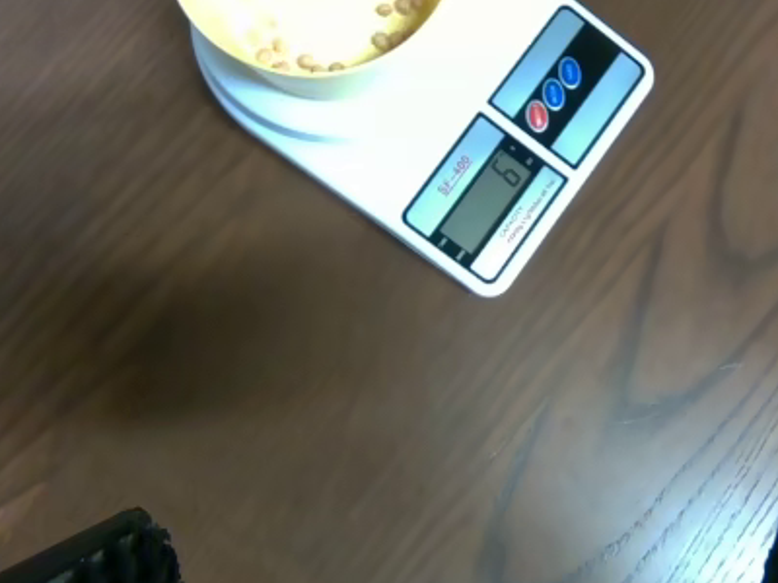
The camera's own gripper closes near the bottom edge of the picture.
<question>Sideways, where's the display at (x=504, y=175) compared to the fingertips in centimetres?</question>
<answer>For the display at (x=504, y=175): 1.5 centimetres to the right.</answer>
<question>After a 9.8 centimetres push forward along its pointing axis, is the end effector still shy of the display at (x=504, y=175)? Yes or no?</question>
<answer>yes</answer>
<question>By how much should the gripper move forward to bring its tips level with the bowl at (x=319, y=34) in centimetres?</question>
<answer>25.1 centimetres forward.</answer>
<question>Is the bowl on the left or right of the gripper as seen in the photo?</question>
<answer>Left for the bowl.</answer>
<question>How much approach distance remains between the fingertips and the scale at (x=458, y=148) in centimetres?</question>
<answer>Approx. 24.7 centimetres.</answer>
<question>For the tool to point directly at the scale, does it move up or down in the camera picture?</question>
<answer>Needs to go up.</answer>
